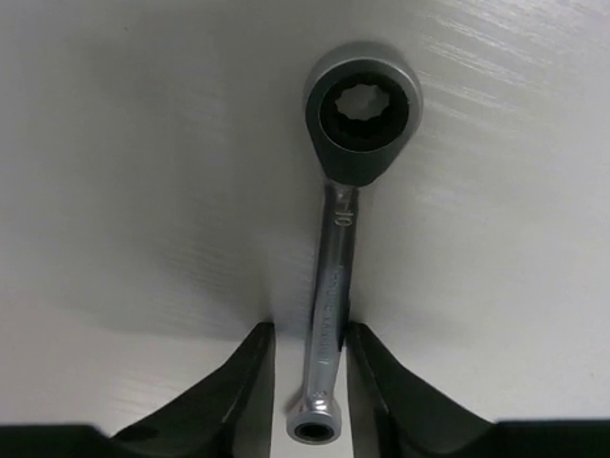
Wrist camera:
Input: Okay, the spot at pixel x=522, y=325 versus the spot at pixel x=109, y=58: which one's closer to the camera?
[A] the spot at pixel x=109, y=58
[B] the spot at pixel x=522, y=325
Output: A
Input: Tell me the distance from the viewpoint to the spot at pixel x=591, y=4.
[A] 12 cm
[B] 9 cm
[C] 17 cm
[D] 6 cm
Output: B
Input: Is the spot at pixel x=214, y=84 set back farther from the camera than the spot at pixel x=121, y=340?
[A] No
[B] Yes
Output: A
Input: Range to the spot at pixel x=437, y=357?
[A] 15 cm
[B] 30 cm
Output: A
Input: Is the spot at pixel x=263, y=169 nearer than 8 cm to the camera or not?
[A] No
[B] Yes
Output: A
